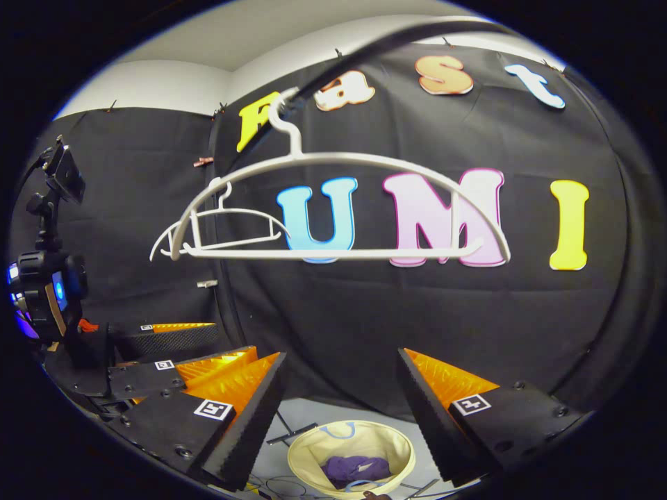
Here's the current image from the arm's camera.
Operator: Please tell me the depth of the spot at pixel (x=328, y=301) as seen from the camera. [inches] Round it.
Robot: 27
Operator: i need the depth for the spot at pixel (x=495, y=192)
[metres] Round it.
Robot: 0.42
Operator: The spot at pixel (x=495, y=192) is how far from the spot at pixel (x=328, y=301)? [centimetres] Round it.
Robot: 61
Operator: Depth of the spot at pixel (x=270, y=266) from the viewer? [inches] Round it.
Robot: 31
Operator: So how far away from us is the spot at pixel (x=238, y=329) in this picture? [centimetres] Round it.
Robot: 56
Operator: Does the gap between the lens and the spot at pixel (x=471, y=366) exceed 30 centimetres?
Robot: Yes
